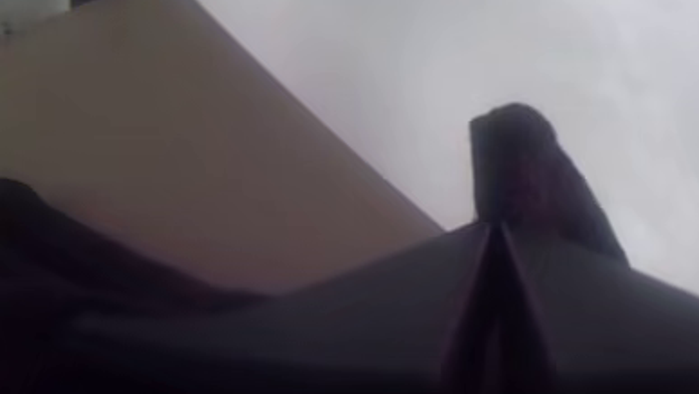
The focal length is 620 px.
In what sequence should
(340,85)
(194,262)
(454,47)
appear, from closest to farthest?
(194,262) < (454,47) < (340,85)

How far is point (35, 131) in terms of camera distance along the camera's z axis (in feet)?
1.68

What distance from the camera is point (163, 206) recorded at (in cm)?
47.4

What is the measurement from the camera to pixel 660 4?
1.354 ft

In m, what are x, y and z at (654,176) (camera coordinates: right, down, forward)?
(0.262, -0.012, 0.492)

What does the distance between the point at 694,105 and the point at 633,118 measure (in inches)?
2.45

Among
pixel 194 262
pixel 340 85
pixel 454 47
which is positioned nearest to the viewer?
pixel 194 262

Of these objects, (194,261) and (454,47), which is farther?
(454,47)

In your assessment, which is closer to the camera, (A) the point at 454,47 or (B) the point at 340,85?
(A) the point at 454,47

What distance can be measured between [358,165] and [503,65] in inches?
7.16

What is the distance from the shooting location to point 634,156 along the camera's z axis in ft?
1.65

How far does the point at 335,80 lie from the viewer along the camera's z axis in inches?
32.22

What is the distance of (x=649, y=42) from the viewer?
0.44 metres

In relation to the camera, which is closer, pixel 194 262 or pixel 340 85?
pixel 194 262

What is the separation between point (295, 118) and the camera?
0.55m

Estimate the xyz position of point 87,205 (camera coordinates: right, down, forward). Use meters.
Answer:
(-0.211, 0.015, 0.468)

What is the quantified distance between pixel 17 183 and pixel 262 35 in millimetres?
539

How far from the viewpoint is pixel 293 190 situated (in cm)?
49.4

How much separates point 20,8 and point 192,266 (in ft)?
1.26

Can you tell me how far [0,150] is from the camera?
0.49 meters

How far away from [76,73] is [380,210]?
32.9 centimetres

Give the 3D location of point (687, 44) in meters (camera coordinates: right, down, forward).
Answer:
(0.254, -0.111, 0.410)

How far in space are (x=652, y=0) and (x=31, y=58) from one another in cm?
58.7
